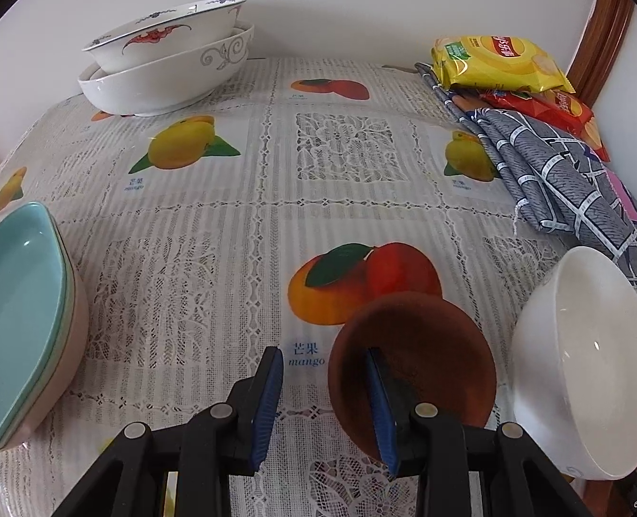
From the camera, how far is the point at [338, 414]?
9.5 cm
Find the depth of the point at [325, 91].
27.5 cm
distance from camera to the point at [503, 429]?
6.0 cm
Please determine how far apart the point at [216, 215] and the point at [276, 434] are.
12.7 cm
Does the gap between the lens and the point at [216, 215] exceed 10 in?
No
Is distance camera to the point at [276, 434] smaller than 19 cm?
Yes
